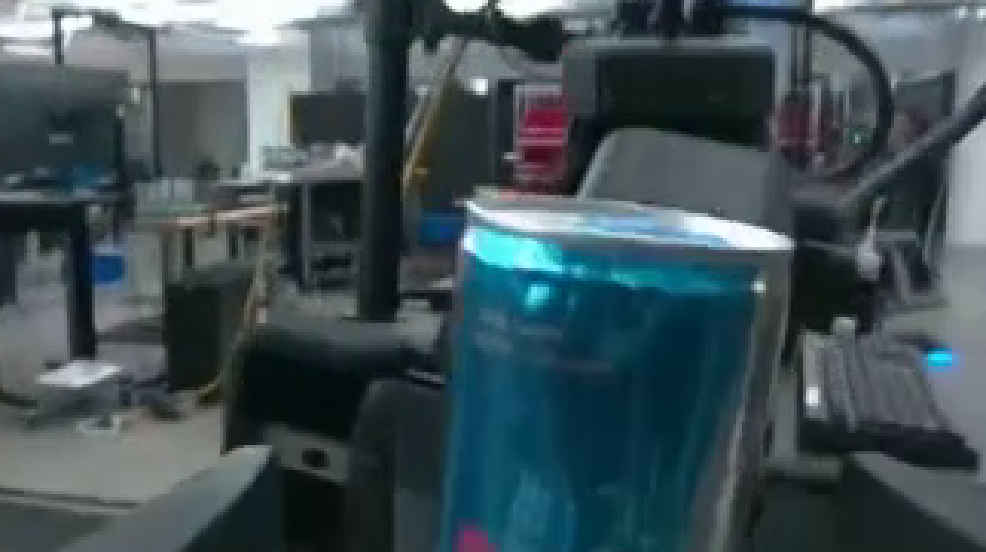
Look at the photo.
Tell me whether the hand should shift up or down, as the wrist camera sees it, to point at the held can at <602, 523>. -> Down.
The held can at <602, 523> — how far ahead of the fingertips along the approach axis? Write numbers in words. -> Two centimetres.
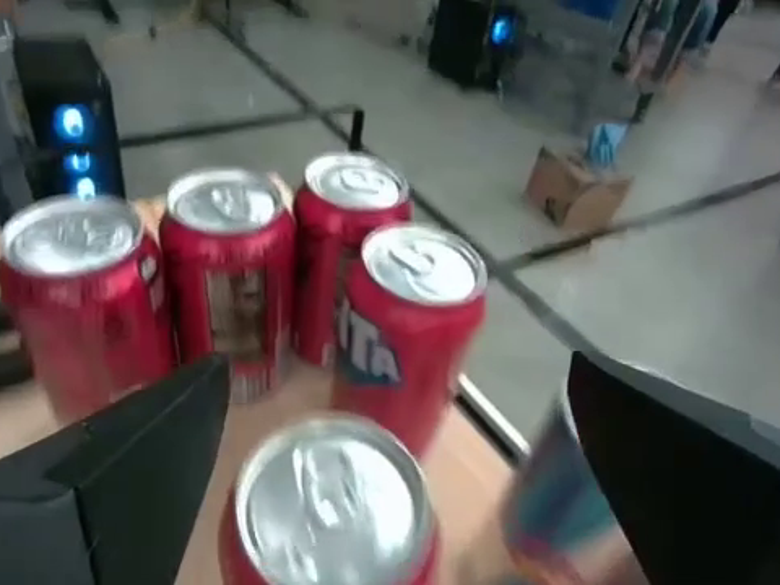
Tell me whether the hand should shift up or down, as the wrist camera sees it, to point at the silver-topped can at <329, 498>. -> Down.
